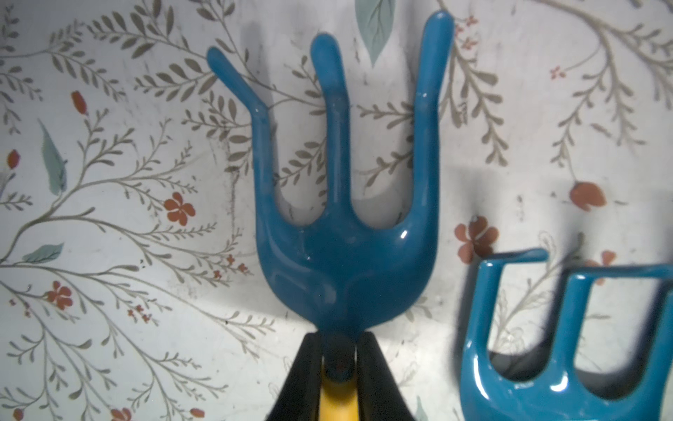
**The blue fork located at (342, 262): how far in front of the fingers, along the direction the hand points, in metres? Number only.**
0.015

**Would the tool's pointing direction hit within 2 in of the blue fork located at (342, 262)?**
yep

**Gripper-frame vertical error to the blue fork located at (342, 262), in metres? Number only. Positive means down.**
-0.027

